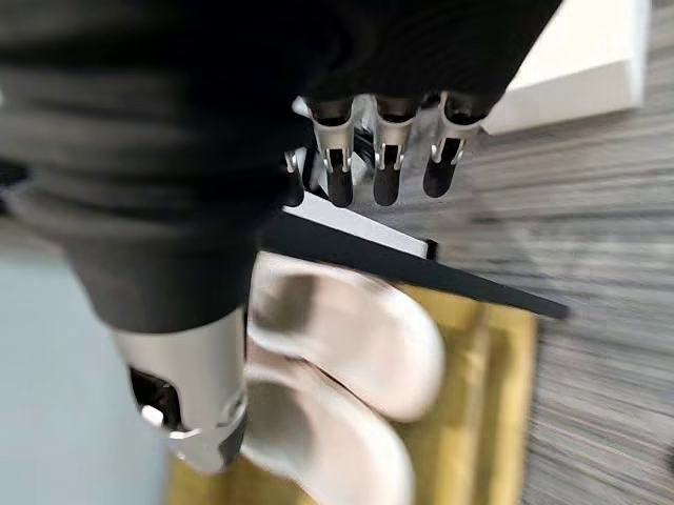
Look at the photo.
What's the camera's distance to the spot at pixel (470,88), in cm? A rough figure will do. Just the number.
7
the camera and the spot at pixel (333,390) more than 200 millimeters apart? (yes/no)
Yes
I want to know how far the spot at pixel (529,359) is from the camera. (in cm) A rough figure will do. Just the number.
54
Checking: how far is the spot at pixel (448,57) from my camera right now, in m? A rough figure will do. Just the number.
0.07
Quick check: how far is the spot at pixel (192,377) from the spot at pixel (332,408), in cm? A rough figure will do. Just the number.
20
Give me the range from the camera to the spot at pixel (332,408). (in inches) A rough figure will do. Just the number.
10
